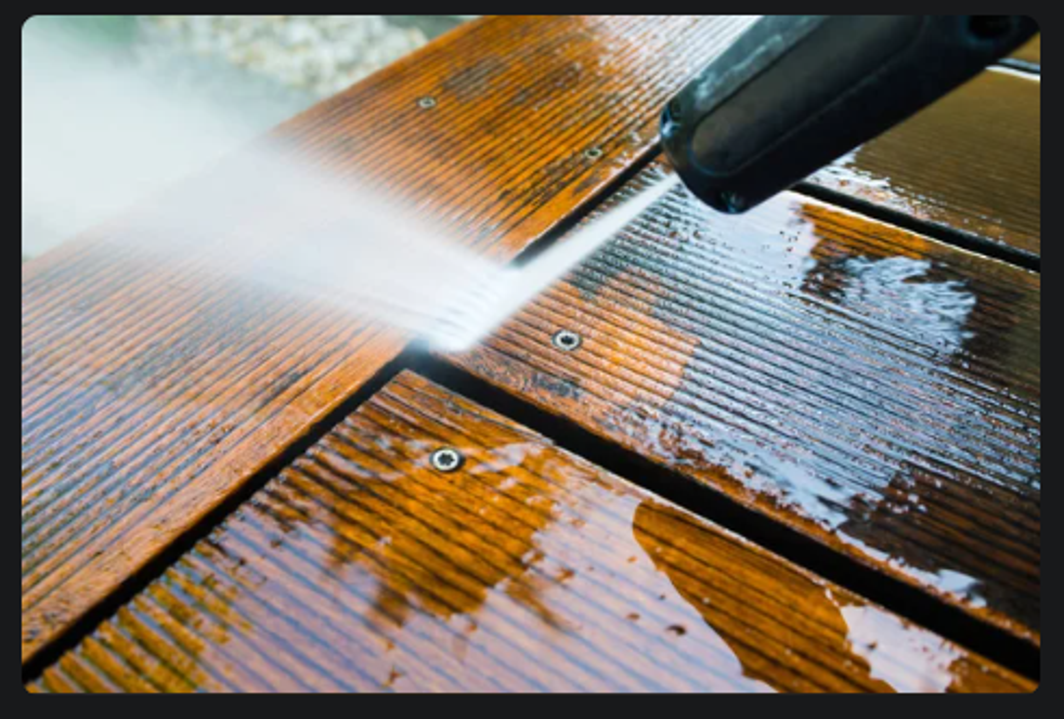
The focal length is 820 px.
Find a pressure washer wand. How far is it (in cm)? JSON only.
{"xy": [818, 94], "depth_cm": 29.6}
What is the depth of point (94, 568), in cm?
35.9
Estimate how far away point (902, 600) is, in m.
0.353
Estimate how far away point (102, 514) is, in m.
0.380
